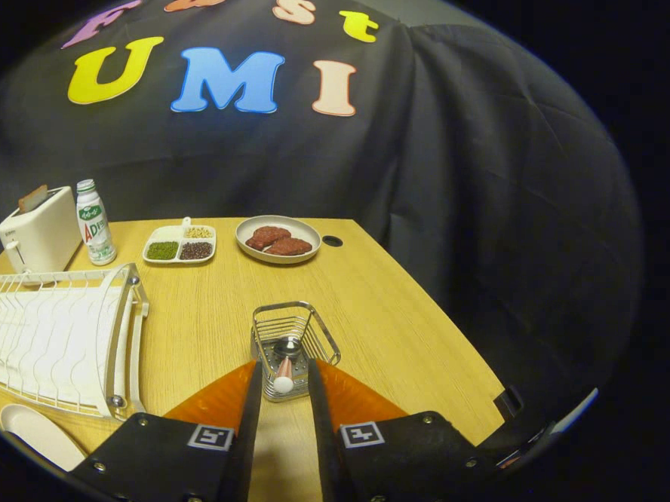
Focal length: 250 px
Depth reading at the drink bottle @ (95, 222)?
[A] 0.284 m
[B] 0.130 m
A

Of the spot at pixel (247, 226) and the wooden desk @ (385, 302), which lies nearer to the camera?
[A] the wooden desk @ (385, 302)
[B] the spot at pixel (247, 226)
A

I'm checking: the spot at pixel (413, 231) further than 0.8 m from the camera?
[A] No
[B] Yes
B

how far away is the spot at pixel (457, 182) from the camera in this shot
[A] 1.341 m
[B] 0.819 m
B

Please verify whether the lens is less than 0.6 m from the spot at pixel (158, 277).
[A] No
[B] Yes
B

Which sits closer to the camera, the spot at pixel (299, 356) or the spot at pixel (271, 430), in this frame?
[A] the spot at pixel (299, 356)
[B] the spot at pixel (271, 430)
B

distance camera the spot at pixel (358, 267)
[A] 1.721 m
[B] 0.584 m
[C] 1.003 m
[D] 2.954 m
B

